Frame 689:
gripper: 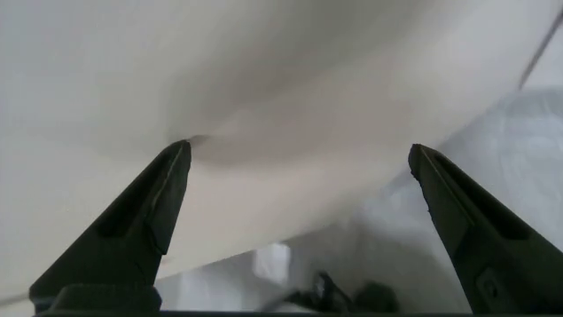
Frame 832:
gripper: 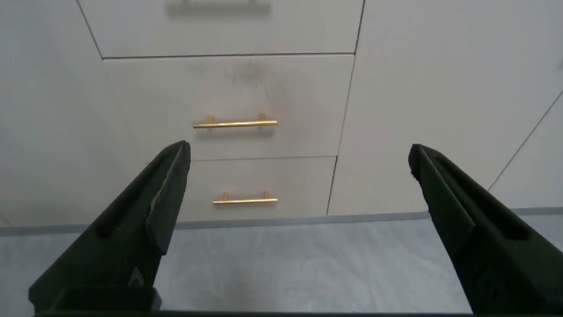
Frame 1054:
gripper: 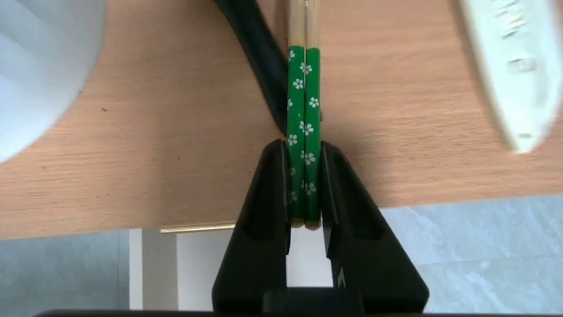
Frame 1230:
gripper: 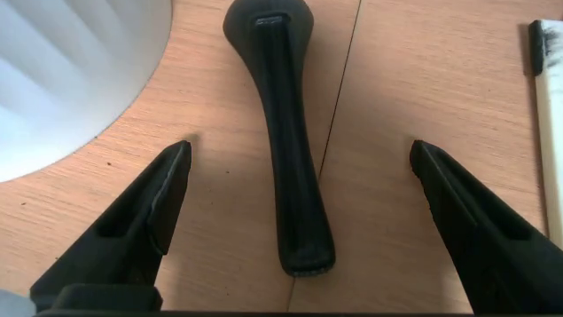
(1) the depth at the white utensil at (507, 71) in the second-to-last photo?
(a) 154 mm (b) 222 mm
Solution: a
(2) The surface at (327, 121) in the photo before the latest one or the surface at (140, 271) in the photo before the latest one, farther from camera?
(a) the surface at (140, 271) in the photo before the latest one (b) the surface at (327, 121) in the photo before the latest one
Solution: a
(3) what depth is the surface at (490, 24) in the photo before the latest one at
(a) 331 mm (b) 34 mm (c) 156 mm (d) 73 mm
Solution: c
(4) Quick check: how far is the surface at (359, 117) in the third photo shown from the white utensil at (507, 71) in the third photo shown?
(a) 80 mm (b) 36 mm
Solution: a
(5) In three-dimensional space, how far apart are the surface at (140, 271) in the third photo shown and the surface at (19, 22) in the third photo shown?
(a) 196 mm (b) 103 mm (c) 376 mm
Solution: c
